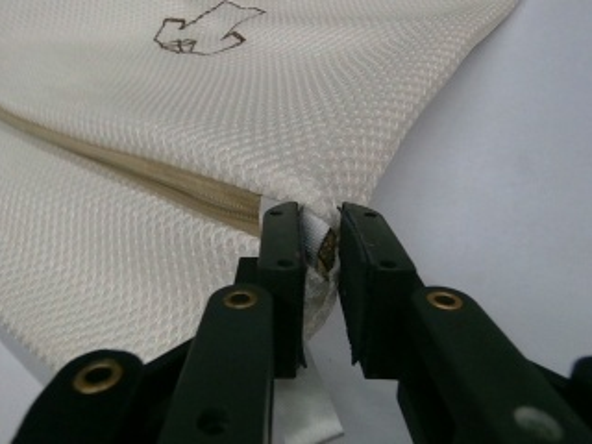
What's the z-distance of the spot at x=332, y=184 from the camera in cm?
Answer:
11.2
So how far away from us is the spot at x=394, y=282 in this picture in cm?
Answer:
7.4
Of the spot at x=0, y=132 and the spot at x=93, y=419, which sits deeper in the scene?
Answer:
spot at x=0, y=132
